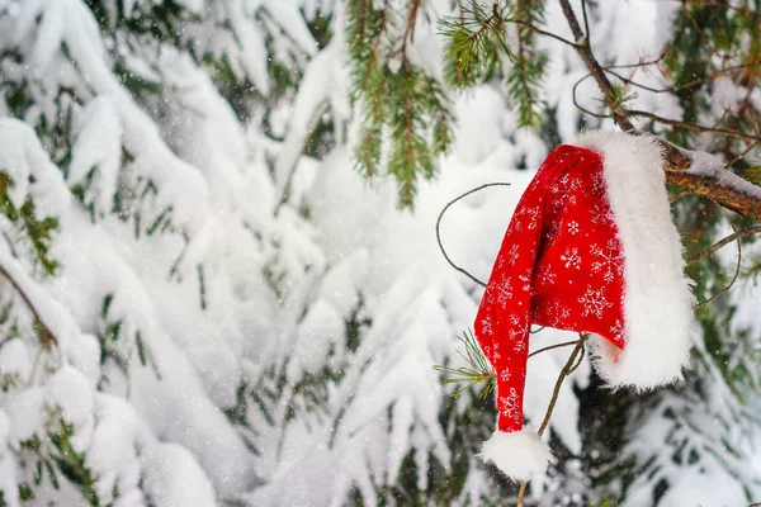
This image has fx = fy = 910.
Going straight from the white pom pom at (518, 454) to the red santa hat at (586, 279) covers 205 mm.
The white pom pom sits 994 mm from the camera.
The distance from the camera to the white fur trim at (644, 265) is 921 mm.
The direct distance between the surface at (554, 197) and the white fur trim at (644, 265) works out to 137 mm.
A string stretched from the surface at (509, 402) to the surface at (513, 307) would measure 105 mm.
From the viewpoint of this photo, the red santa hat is 972 mm away.
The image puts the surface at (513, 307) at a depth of 991 mm.
